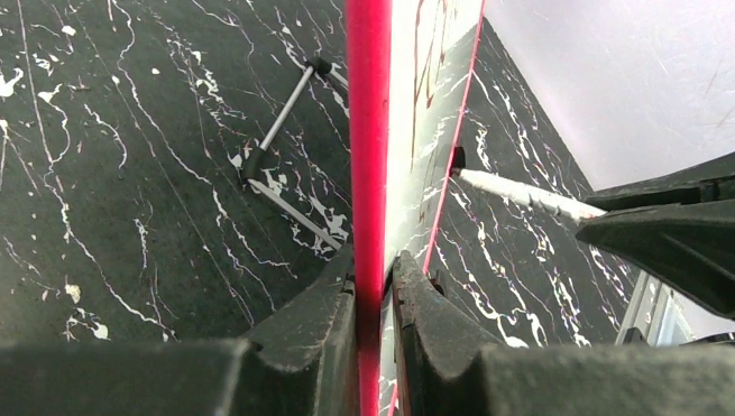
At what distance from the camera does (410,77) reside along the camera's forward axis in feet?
0.35

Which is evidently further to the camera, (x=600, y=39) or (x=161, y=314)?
(x=600, y=39)

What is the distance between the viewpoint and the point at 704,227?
0.20 meters

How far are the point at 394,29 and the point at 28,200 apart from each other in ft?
0.72

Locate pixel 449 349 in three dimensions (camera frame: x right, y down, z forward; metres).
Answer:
(0.013, 0.021, 0.074)

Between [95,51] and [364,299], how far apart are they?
252mm

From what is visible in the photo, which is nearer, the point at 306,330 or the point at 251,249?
the point at 306,330

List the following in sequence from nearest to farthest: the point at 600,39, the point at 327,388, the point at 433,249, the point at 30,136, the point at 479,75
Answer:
the point at 327,388
the point at 30,136
the point at 433,249
the point at 479,75
the point at 600,39

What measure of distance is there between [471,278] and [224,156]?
234mm

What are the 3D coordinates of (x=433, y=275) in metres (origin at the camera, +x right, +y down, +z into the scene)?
(0.053, 0.054, 0.390)

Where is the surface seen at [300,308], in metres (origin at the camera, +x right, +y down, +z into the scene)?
(-0.013, 0.020, 0.095)

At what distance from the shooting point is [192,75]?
0.32m

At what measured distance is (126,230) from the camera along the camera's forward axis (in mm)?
250

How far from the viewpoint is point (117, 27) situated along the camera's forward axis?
0.968ft

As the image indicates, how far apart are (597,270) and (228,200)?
49.3cm

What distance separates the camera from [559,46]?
69.5 cm

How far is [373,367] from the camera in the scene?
0.14 m

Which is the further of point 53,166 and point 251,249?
point 251,249

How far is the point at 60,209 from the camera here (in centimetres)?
23.4

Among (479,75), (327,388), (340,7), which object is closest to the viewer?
(327,388)

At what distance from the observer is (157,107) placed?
291 millimetres

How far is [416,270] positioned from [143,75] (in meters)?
0.25

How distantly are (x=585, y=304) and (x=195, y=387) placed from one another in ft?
1.90
